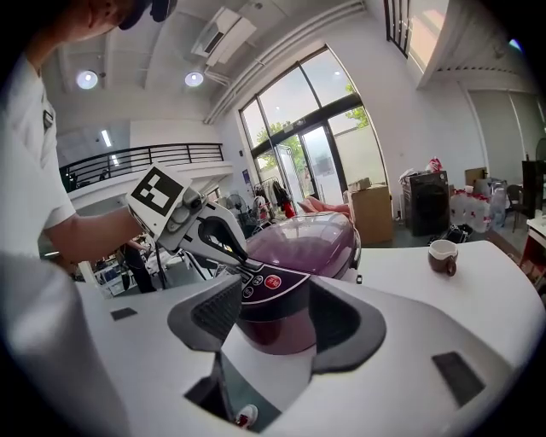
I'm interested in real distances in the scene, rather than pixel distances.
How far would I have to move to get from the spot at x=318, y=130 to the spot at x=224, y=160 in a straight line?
~3.68 m
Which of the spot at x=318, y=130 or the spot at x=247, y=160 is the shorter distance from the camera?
the spot at x=318, y=130
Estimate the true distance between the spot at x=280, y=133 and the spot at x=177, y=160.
~3.37 m
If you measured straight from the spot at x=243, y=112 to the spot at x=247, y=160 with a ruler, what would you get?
~1.95 m
